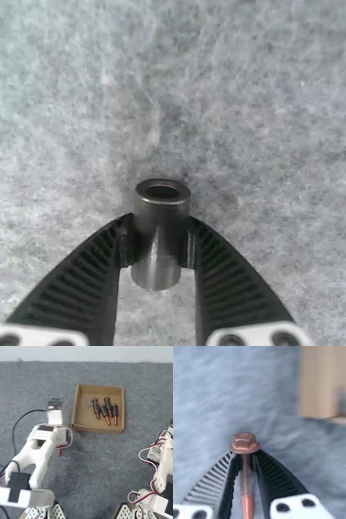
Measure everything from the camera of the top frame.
* **the dark grey sleeve at (x=159, y=243) range from camera:** 112 mm
* **point (x=265, y=269)/point (x=272, y=94) closer to camera:** Point (x=272, y=94)
* **point (x=159, y=279) to the grey desk at (x=293, y=105) dist:** 74 mm
* **point (x=78, y=208) depth (from camera):** 128 mm
* **depth to the grey desk at (x=293, y=105):** 110 mm
